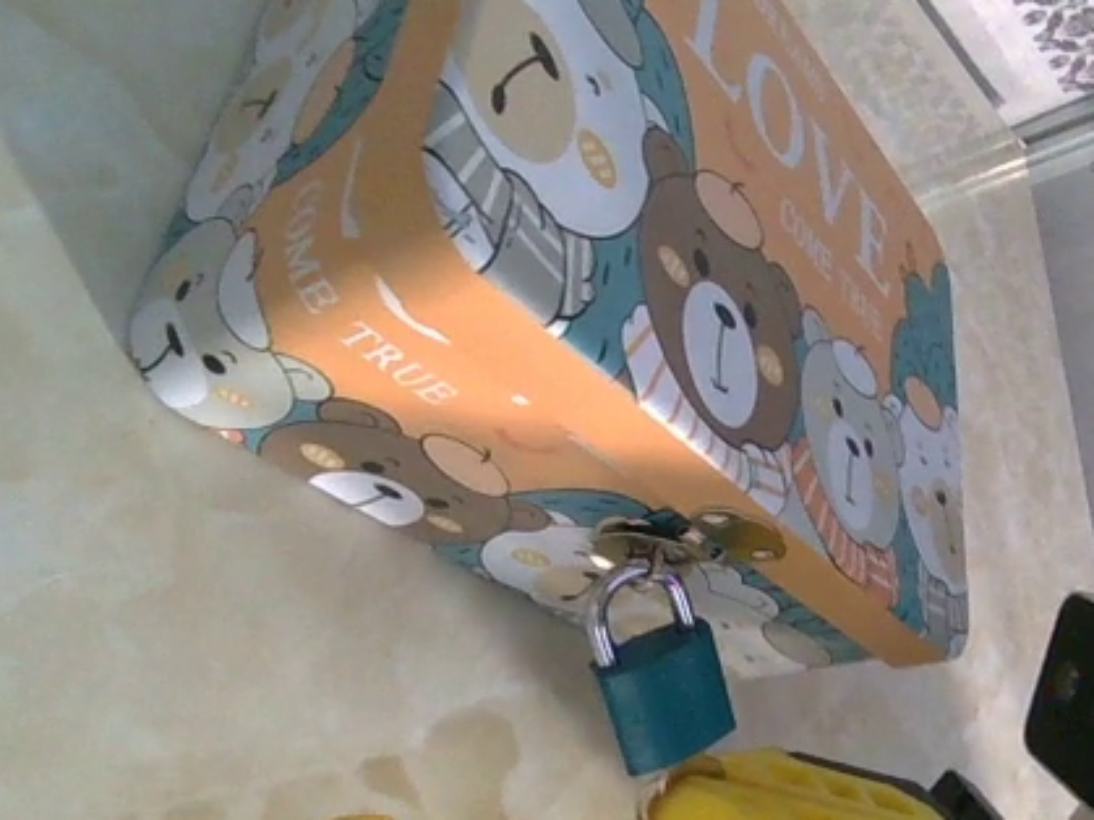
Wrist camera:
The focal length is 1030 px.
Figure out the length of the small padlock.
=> 4 centimetres.
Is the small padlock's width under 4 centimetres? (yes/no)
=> Yes.
